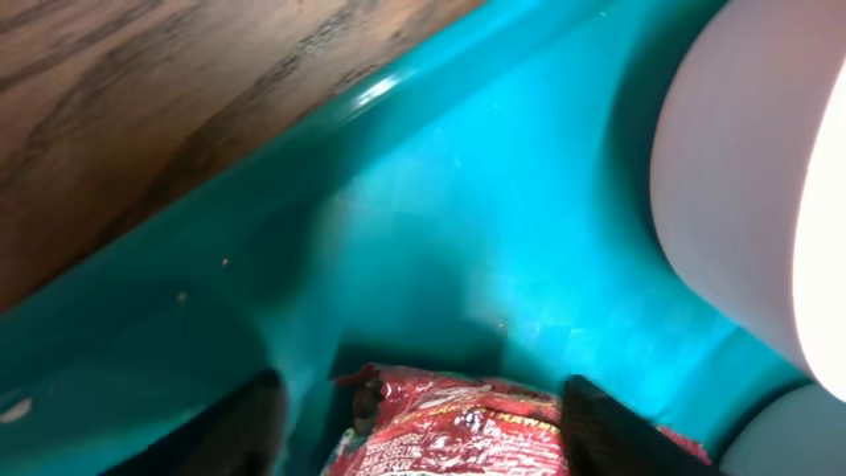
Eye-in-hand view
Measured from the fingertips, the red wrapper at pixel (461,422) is 0.5 inches away.
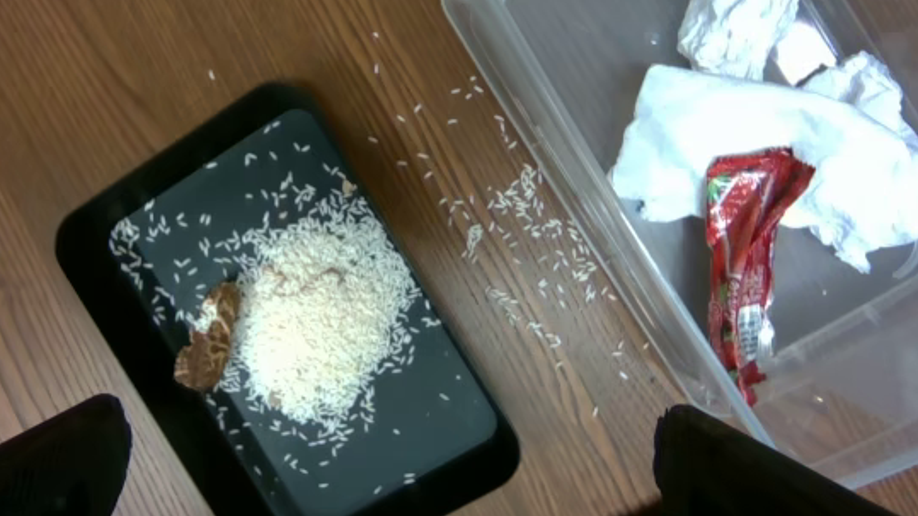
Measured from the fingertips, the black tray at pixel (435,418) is 11.0 inches away.
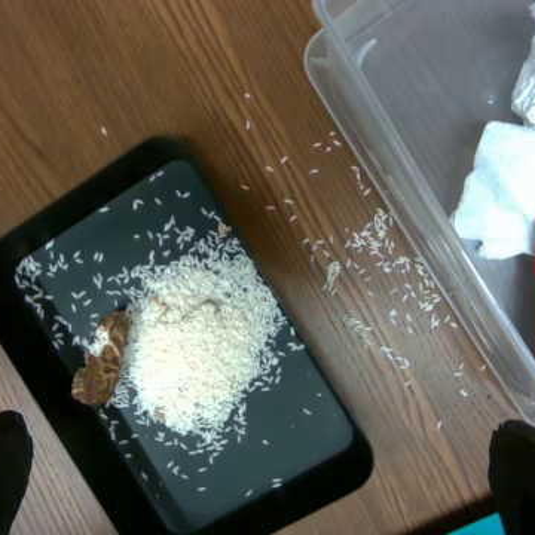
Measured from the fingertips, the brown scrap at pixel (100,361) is 11.1 inches away.
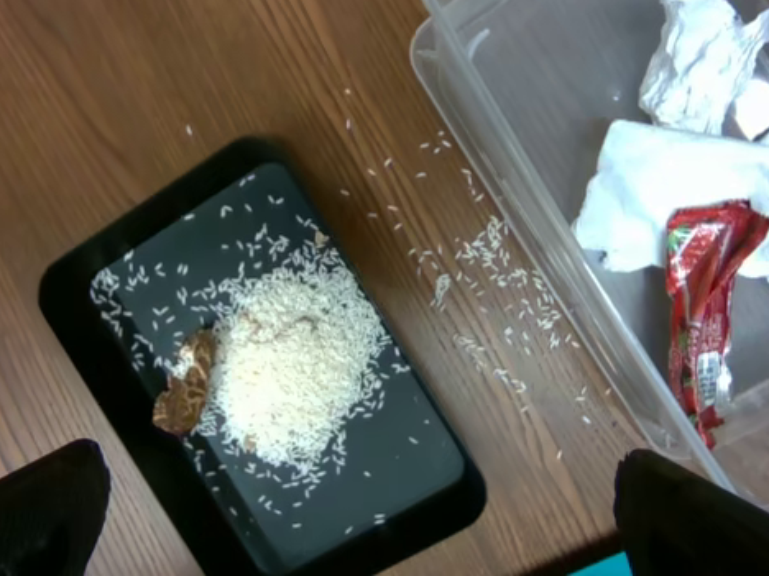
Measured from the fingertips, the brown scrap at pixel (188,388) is 11.1 inches away.
